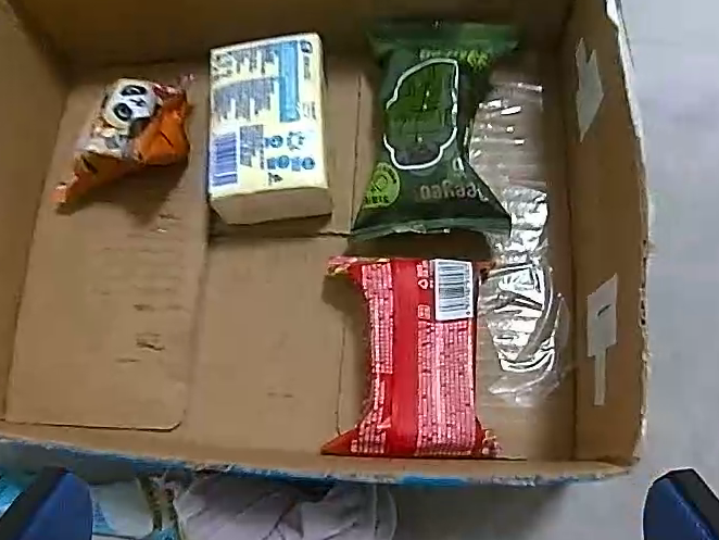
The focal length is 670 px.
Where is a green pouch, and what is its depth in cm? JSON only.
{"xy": [431, 133], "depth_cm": 30.6}
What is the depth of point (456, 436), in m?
0.286
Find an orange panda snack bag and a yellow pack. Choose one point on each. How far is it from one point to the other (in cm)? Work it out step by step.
Orange panda snack bag: pixel (133, 138), depth ≈ 31.8 cm
Yellow pack: pixel (268, 127), depth ≈ 31.9 cm
Difference in the image plane ≈ 7.0 cm
Depth difference = 31.9 − 31.8 = 0.1 cm
Distance = √(difference in the image plane² + depth difference²) = √(7.0² + 0.1²) = 7.0 cm
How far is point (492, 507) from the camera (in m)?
0.303
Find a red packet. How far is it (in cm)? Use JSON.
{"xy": [415, 355], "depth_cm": 29.4}
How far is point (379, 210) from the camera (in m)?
0.320
